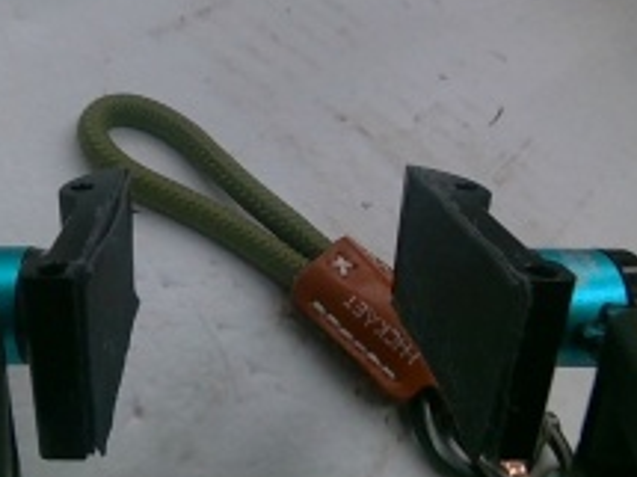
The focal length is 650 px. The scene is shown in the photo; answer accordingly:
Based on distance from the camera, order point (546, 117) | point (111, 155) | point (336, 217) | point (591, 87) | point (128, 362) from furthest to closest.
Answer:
point (591, 87)
point (546, 117)
point (336, 217)
point (111, 155)
point (128, 362)

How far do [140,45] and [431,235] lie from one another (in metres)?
0.12

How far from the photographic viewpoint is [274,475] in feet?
0.40

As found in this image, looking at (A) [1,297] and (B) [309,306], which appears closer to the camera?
(A) [1,297]

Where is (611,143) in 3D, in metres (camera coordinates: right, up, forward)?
(0.095, 0.032, 0.228)

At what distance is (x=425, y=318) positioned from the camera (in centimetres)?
10.2

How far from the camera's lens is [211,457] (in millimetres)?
120

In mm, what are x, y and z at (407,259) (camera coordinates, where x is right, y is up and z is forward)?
(14, -3, 110)

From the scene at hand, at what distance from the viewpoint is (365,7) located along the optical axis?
0.23 metres

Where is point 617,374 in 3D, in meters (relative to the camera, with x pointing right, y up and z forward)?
(0.031, -0.014, 0.074)

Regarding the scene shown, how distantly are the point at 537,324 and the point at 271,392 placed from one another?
67 mm

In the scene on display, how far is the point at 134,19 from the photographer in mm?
182

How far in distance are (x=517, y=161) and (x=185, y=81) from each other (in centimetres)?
10.2

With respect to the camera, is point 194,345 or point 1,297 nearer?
point 1,297

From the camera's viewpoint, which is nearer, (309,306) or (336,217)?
(309,306)

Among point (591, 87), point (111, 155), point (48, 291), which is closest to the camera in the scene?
point (48, 291)

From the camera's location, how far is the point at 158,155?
0.16 m

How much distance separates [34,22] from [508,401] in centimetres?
15.4

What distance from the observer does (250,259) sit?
0.478 ft

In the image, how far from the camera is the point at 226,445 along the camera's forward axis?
0.402 ft

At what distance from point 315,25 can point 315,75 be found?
0.03 metres

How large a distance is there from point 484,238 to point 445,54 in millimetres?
154

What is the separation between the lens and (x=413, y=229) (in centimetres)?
10.6
